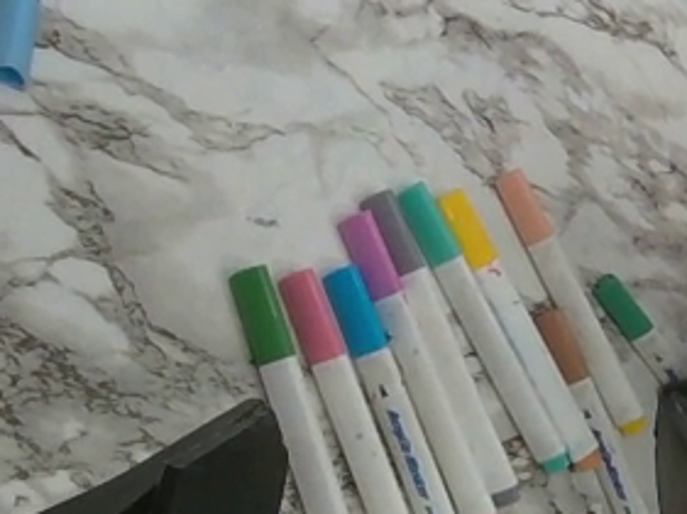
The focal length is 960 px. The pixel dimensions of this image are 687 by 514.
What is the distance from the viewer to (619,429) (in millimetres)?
393

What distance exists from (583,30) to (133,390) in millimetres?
275

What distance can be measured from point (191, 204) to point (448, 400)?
4.28 inches

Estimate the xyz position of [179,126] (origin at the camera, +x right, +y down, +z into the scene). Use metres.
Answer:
(-0.050, -0.041, 0.316)

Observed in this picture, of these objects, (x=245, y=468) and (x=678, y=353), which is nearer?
(x=245, y=468)

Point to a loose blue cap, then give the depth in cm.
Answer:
(11, 28), 28.4 cm

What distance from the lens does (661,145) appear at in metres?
0.460

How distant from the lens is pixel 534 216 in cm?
38.3

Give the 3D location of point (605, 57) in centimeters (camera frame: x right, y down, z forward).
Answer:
(12.5, -9.6, 45.0)

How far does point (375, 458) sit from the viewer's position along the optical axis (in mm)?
313

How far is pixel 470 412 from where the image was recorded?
0.340 metres

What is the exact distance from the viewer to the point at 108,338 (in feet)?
0.942

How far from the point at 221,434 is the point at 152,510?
0.085ft

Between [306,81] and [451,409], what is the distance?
4.96 inches

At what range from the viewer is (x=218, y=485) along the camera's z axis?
119mm

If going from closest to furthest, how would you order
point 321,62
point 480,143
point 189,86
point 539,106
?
point 189,86 → point 321,62 → point 480,143 → point 539,106

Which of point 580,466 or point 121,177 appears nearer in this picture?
point 121,177

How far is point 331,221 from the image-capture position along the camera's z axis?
0.339m
